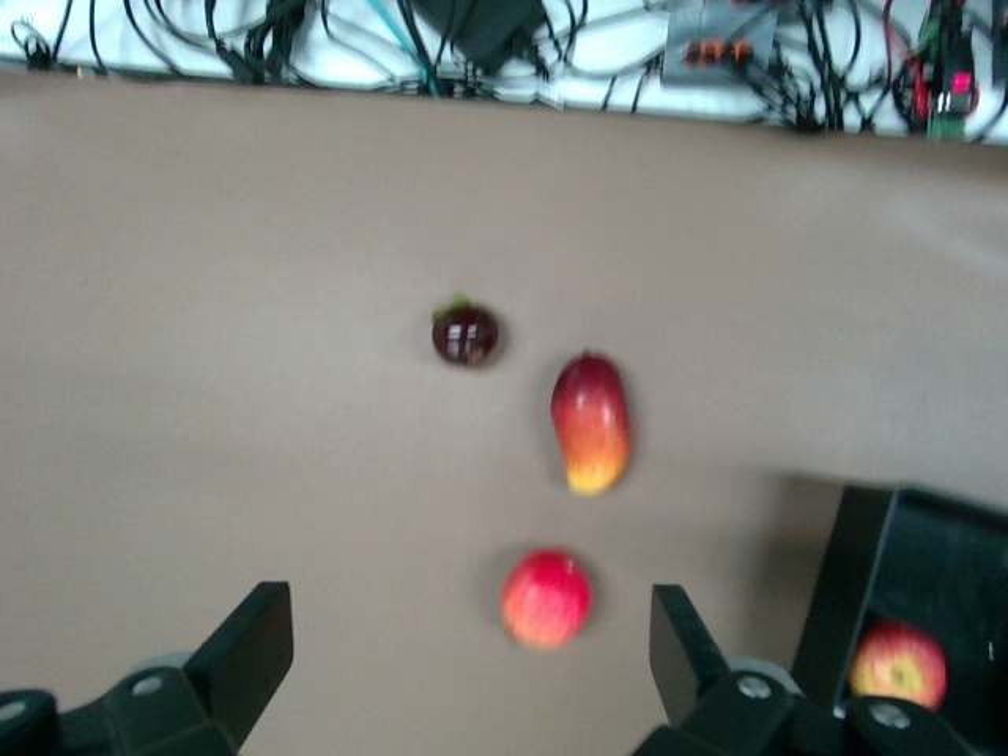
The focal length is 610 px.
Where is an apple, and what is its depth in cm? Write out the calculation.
Location: (547, 589)
Endpoints: (546, 550), (546, 649)
Apparent size = 649 - 550 = 99 px
Real size: about 8.2 cm
Depth = focal length * real size / apparent size = 610 * 8.2 / 99 = 50.5 cm
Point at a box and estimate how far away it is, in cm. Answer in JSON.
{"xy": [915, 558], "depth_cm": 52.9}
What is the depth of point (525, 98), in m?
0.59
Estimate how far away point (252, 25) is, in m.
0.59
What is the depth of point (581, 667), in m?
0.56
